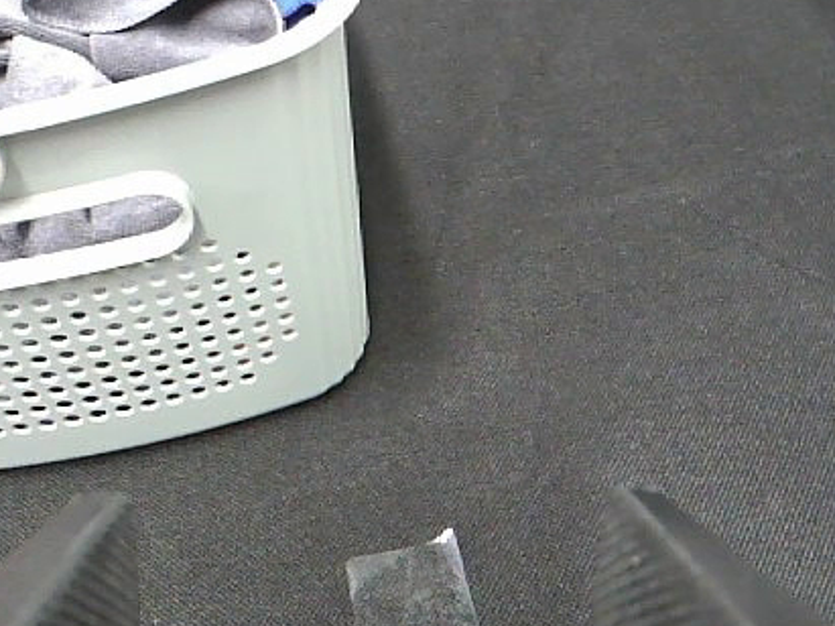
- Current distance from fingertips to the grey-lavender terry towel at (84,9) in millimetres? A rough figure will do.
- 400 millimetres
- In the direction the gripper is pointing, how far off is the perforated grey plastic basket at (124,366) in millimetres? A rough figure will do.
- 250 millimetres
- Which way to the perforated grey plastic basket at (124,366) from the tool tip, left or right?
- Left
